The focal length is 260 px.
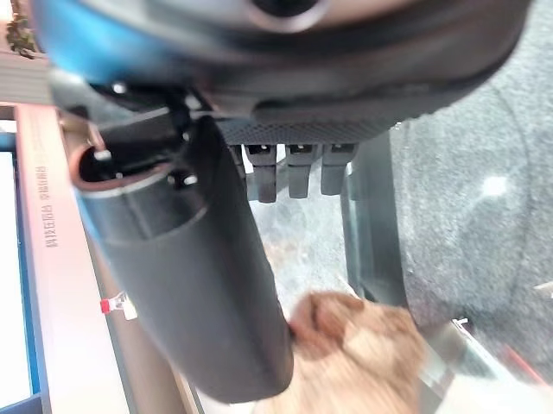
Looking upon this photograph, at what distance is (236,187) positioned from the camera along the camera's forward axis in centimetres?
7.9

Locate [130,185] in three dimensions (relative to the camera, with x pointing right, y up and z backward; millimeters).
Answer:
(-31, 6, -57)

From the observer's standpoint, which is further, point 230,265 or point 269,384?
point 269,384

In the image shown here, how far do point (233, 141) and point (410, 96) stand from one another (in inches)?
2.11

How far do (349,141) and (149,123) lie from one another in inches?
2.17

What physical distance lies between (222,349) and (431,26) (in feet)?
0.339

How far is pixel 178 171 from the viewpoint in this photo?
64 mm

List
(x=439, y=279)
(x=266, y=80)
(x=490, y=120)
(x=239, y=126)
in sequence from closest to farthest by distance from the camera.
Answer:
(x=266, y=80), (x=239, y=126), (x=490, y=120), (x=439, y=279)

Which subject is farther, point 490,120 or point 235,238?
point 490,120

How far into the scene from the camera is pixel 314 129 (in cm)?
7.7

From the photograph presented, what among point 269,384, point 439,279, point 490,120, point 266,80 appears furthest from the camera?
point 439,279

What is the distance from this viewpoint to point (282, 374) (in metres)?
0.125

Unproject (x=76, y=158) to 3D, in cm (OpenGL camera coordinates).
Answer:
(-4.7, 1.3, -6.3)

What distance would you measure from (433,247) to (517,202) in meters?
0.177

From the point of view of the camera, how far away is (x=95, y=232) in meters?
0.068

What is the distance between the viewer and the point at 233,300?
87 millimetres

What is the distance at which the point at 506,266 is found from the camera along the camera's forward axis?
19.61 inches

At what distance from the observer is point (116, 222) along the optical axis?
6.2 cm

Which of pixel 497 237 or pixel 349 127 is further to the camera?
pixel 497 237

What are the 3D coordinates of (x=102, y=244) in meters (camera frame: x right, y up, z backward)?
(-0.045, -0.008, -0.069)

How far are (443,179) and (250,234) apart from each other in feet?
2.014

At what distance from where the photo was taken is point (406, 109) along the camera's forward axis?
0.062 metres

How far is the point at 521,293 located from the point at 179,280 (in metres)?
0.652
